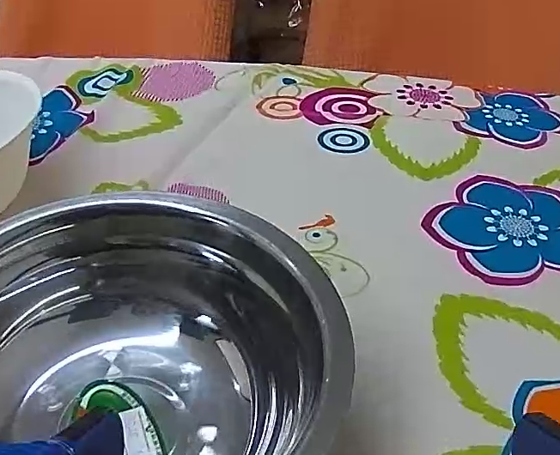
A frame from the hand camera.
depth reading for pixel x=256, y=319 - 7.4 inches
depth reading for the desk seen at x=454, y=249 - 10.6 inches
depth reading for pixel x=107, y=21 - 32.2 inches
depth reading for pixel x=304, y=269 - 7.0 inches
depth reading for pixel x=17, y=148 - 10.4 inches
depth reading for pixel x=320, y=41 - 30.7 inches
pixel x=148, y=354 range from camera - 7.8 inches
camera range to pixel x=377, y=27 - 30.1 inches
